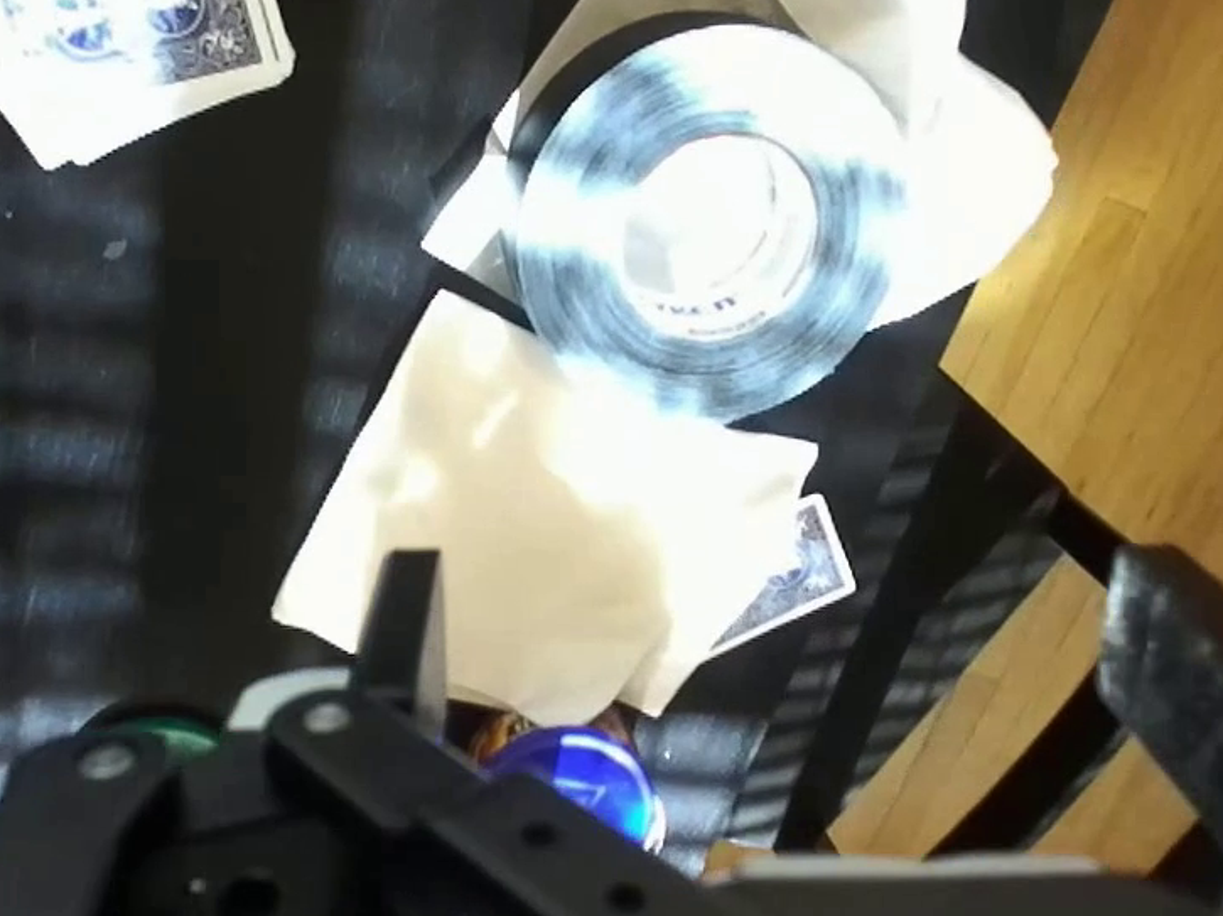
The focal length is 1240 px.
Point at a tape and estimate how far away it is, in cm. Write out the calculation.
Pixel: (577, 225)
Edge pixels: (628, 385), (810, 44)
Size in the image = sqrt((810 - 628)**2 + (385 - 44)**2) = 387 px
Actual size ~ 14.3 cm
Depth = focal length * actual size / size in the image = 1240 * 14.3 / 387 = 45.8 cm
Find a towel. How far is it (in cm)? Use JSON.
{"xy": [544, 520], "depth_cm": 56.0}
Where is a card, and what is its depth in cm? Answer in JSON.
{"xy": [805, 571], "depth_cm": 61.5}
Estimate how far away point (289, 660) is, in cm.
57.4
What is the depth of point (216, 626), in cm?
55.8
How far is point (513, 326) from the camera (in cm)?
51.4
